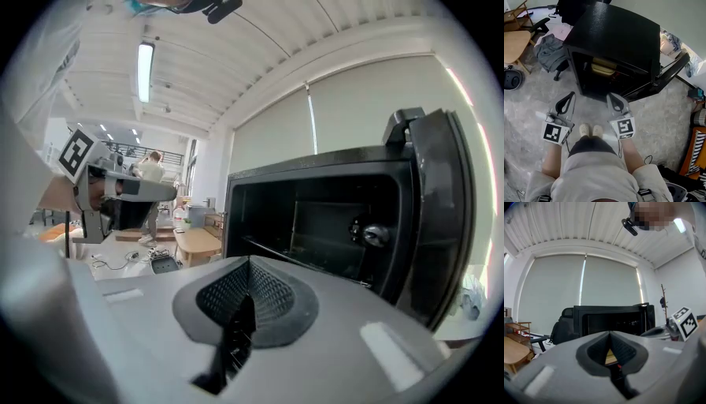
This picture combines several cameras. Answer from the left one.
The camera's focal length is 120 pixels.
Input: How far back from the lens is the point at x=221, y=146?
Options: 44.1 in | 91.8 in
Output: 91.8 in
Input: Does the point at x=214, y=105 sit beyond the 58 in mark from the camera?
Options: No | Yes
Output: Yes
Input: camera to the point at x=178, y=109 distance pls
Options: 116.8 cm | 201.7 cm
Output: 201.7 cm
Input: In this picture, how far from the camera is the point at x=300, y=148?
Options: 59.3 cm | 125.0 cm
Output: 125.0 cm
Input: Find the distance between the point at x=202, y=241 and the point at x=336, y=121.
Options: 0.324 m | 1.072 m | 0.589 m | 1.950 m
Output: 1.950 m
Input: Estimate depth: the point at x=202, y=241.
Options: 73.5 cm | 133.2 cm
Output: 133.2 cm
